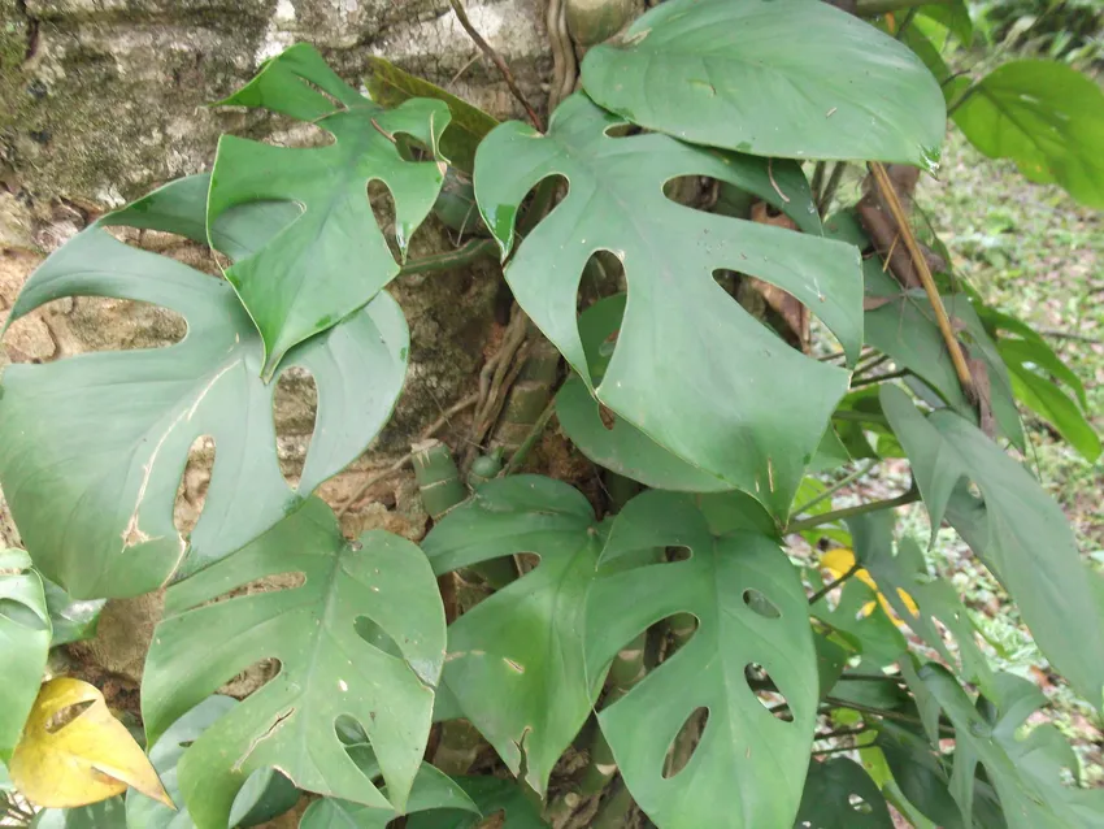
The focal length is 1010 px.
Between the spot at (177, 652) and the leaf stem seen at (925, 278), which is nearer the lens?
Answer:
spot at (177, 652)
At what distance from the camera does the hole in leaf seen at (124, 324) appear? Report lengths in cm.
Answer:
77.1
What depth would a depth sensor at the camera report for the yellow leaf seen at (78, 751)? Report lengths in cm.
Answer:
76.7
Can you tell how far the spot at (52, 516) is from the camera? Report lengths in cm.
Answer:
56.8
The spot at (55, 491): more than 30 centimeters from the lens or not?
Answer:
Yes
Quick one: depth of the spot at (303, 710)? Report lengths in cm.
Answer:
63.9
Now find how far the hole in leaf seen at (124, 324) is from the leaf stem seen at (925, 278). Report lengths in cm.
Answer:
63.5
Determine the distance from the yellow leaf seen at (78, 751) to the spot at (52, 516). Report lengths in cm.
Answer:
29.2
